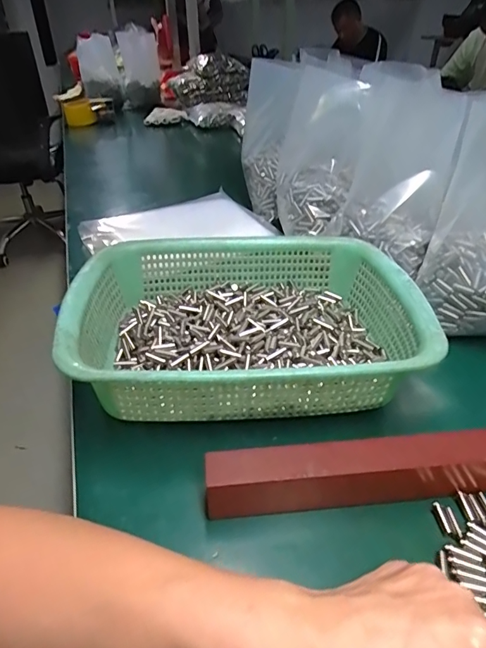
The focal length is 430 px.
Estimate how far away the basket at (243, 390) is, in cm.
39.6
